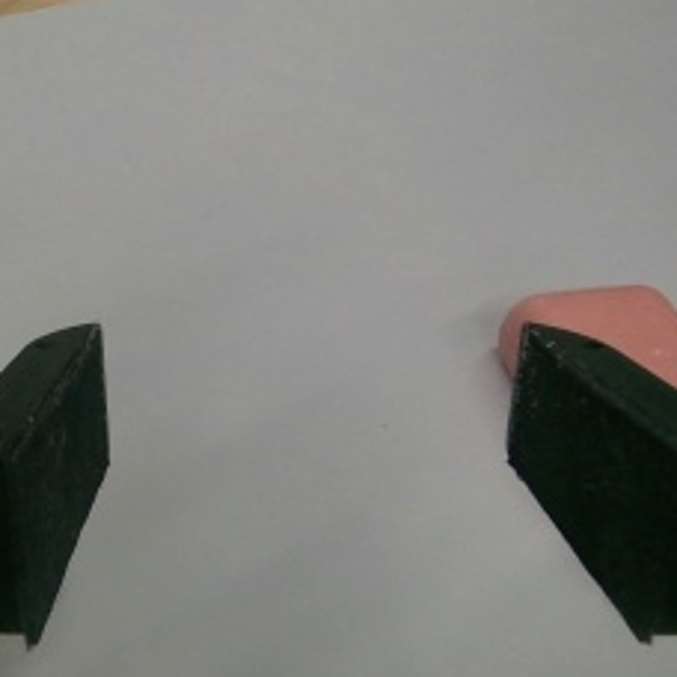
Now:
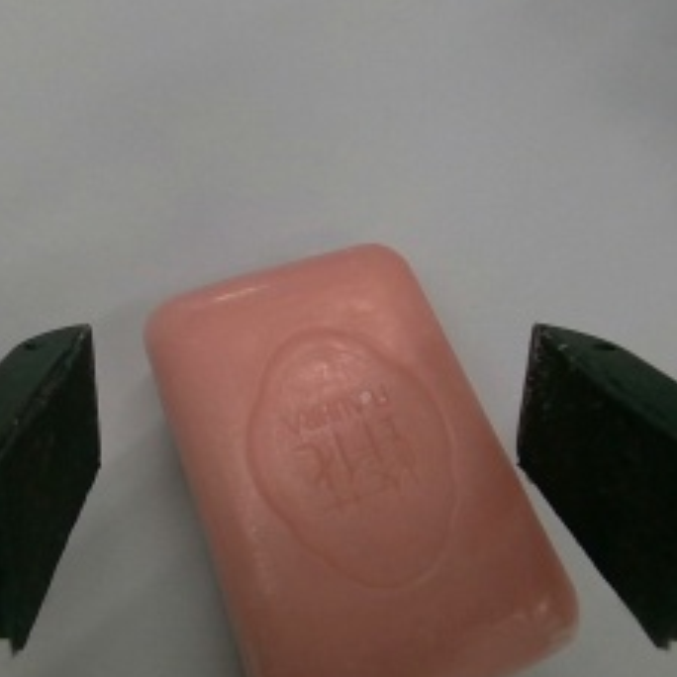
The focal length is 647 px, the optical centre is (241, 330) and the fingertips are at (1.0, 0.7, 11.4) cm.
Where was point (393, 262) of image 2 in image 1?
[657, 295]
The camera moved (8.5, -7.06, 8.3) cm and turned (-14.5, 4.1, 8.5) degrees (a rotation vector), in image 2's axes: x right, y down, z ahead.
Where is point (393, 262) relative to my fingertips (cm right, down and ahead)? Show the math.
Match in image 1: (657, 295)
Lens distortion: small
Corrected for the turn = (657, 295) rotated by (14.5, -4.1, -8.5) degrees = (594, 70)
Disparity in x = 594 - 393 = 201 px
Pixels from centre = 594 - 241 = 353 px
Depth = (focal length · move right - pixels from centre · move ahead) / disparity = (647 · 8.5 - 353 · 8.3) / 201 = (5499.5 - 2929.9) / 201 = 2569.6 / 201 = 12.8 cm
Right of the camera = (x - centre x) · depth / focal length = (393 - 241) · 12.8 / 647 = 3.0 cm
Down from the camera = (y - centre y) · depth / focal length = (262 - 330) · 12.8 / 647 = -1.3 cm
From the fingertips = (right, down, depth) - fingertips = (3.0, -1.3, 12.8) - (1.0, 0.7, 11.4) = (2.0, -2.0, 1.4) cm
If I closed now, would that point be between the fingertips? no
